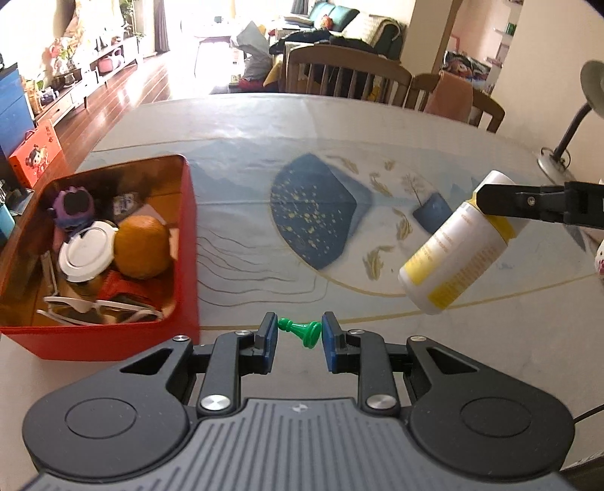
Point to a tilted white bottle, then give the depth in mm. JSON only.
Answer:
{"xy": [454, 256], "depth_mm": 156}

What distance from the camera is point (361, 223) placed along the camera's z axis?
12.06 inches

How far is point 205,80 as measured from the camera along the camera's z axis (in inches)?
96.45

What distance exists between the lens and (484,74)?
2395 millimetres

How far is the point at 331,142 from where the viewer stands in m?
0.405

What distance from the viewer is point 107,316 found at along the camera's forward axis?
17.7 cm

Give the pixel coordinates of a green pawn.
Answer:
(300, 329)

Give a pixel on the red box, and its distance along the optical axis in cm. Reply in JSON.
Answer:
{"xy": [184, 242], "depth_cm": 20.0}

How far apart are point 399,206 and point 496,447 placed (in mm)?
324

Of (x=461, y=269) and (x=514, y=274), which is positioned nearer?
(x=461, y=269)

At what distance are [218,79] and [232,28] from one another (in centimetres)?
64.2

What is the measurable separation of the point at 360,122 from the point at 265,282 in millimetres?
365

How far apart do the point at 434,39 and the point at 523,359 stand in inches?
87.16

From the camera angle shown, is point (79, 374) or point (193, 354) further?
point (79, 374)

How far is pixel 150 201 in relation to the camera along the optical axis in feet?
0.936

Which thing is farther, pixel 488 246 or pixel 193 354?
pixel 488 246

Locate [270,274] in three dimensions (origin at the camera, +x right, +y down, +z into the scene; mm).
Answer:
(-25, 20, 254)

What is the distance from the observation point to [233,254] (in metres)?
0.263

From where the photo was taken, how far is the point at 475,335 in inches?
9.15

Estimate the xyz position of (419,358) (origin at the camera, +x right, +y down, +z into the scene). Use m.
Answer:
(0.039, 0.034, 0.080)
